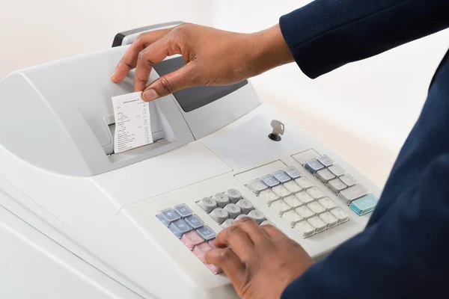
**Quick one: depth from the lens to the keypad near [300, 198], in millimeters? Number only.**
1120

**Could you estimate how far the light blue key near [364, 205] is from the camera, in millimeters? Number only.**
1143

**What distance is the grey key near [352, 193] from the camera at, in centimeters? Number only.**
115.3

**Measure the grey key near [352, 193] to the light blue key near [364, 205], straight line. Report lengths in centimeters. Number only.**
2.2

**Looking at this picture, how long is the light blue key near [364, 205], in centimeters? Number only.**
3.4

